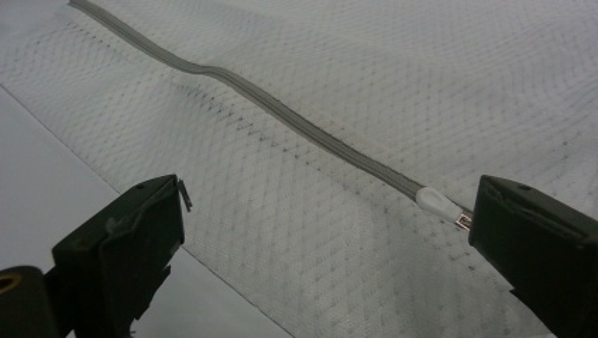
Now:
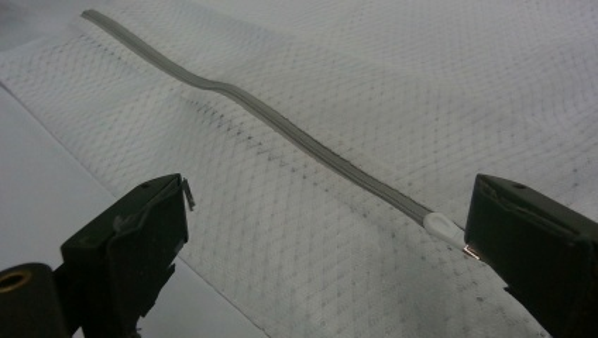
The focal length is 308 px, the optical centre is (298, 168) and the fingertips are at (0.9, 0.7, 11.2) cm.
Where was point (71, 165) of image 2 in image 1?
[61, 151]
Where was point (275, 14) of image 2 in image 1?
out of view
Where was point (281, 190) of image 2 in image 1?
[273, 170]
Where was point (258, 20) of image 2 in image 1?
[249, 5]
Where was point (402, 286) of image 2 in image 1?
[395, 260]
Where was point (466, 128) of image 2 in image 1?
[457, 106]
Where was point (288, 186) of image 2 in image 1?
[280, 166]
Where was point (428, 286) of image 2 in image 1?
[420, 258]
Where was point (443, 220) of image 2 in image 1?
[435, 194]
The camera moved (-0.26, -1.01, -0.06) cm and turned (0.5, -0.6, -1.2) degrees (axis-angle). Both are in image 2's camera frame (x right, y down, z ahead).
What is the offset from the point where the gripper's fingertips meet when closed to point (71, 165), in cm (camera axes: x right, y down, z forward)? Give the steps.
Match in image 1: (61, 151)
Lens distortion: small
With the camera's turn undone = (61, 151) rotated by (-0.5, 0.6, 1.2) degrees = (67, 149)
Disparity in y = 149 - 165 = -16 px
Pixels from centre = 149 - 168 = -19 px
Depth = (focal length · move down - pixels from centre · move ahead) / disparity = (308 · (-1.01) - (-19) · (-0.06)) / (-16) = (-311.08 - 1.14) / (-16) = -312.22 / (-16) = 19.5 cm
Right of the camera ≈ -14.6 cm
Down from the camera ≈ -0.2 cm
From the fingertips = (right, down, depth) - fingertips = (-14.6, -0.2, 19.5) - (0.9, 0.7, 11.2) = (-15.5, -0.9, 8.3) cm
If I closed now, would that point be between the fingertips? no
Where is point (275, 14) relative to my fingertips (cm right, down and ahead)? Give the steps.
Match in image 1: out of view, so can't triangulate
Estimated depth ≈ 26.5 cm
Right of the camera ≈ -2.0 cm
Down from the camera ≈ -13.4 cm
From the fingertips = (right, down, depth) - fingertips = (-2.0, -13.4, 26.5) - (0.9, 0.7, 11.2) = (-2.9, -14.1, 15.3) cm
If I closed now, would that point be between the fingertips? no
